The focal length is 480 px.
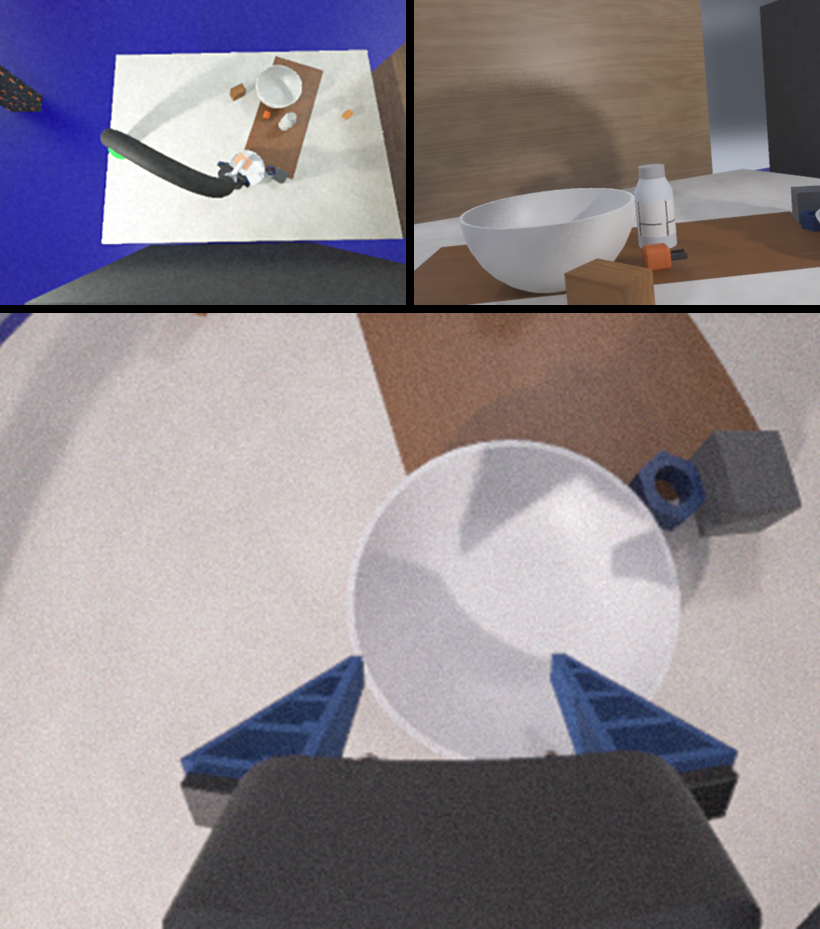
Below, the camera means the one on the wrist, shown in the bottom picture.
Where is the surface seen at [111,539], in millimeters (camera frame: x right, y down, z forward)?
(-178, -42, 243)

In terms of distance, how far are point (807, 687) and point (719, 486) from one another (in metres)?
0.12

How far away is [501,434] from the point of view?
0.22 meters

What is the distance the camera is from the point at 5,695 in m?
0.24

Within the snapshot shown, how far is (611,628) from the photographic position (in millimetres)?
193

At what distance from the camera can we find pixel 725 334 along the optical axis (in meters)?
0.21

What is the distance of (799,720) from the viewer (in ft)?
0.60

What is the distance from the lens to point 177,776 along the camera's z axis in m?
0.22

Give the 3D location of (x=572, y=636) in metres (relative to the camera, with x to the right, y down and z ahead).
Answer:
(0.071, 0.007, 0.201)

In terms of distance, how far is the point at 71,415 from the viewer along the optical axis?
264 mm

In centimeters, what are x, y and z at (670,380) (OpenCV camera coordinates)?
(14.5, -13.4, 21.4)

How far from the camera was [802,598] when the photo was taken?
0.19m

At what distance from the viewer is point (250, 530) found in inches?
9.09
